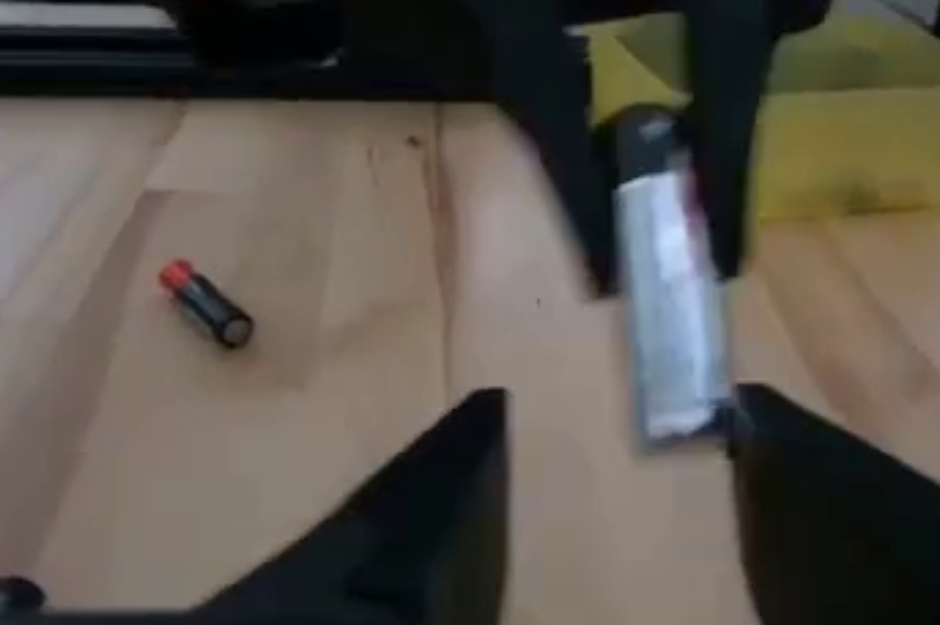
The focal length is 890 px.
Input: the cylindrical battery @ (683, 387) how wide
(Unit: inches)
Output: 0.5 in
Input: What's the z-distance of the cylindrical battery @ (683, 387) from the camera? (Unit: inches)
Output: 4.2 in
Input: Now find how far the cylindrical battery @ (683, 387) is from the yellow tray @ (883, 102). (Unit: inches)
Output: 13.6 in
